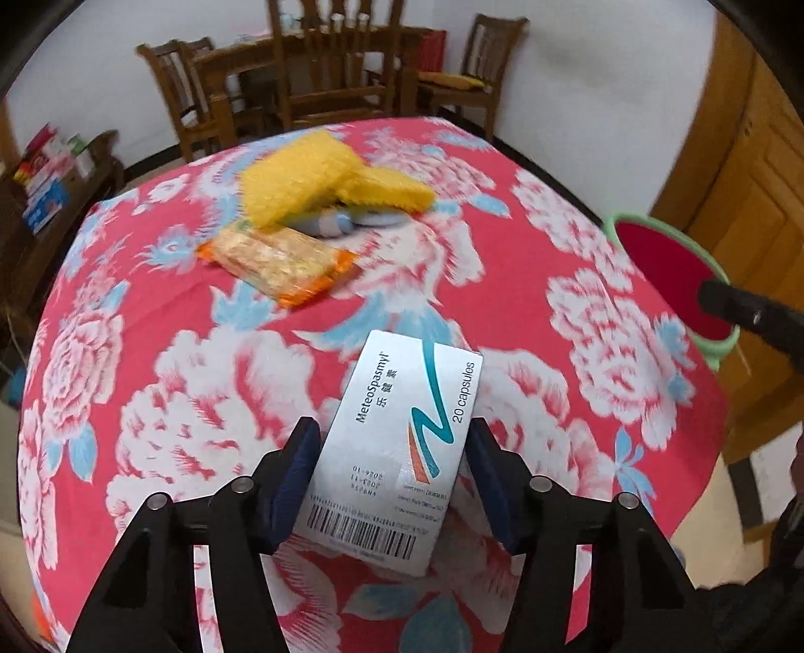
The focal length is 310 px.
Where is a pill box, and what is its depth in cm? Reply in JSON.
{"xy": [397, 452], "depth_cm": 10.5}
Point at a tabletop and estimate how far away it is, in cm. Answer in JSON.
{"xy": [503, 281], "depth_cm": 19.0}
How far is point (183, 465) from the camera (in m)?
0.12
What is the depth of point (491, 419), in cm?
14.0
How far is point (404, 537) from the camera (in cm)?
9.0
